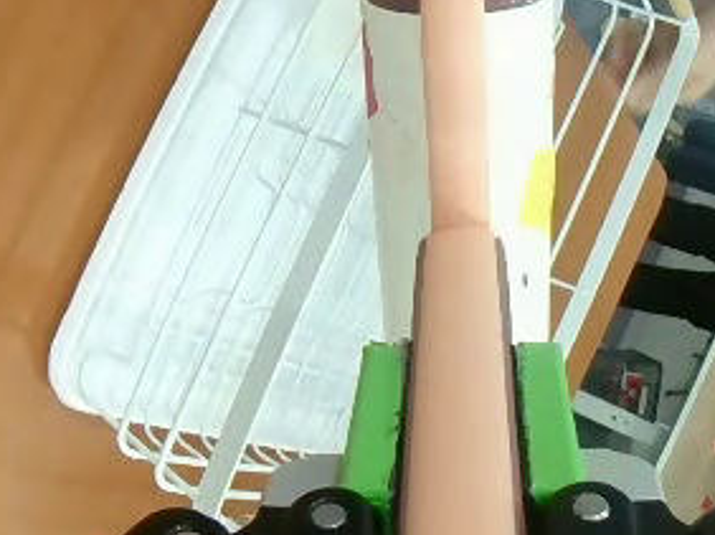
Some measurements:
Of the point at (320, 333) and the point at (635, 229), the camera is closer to the point at (320, 333).
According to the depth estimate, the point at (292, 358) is 0.631 m from the camera.
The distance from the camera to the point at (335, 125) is 0.579 m.
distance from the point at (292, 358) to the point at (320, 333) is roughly 0.030 m
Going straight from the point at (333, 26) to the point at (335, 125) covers 0.067 m.
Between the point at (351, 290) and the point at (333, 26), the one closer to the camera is the point at (333, 26).
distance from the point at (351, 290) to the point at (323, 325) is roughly 0.033 m
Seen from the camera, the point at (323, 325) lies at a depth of 0.644 m.
